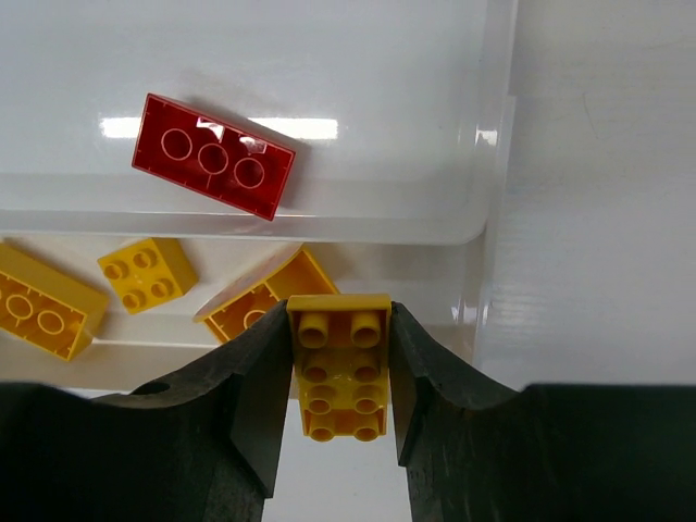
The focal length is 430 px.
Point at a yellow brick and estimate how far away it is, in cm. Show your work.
Location: (150, 272)
Opposite edges: (114, 289), (185, 256)
Span in the image = √((185 - 114)² + (289 - 256)²) = 78 px
True span ≈ 3.6 cm
Depth = focal length · true span / span in the image = 430 · 3.6 / 78 = 19.8 cm
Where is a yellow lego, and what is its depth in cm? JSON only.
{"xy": [339, 331], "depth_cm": 13.5}
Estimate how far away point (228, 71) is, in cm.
18.8
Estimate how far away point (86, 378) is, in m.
0.206
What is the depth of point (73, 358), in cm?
21.8
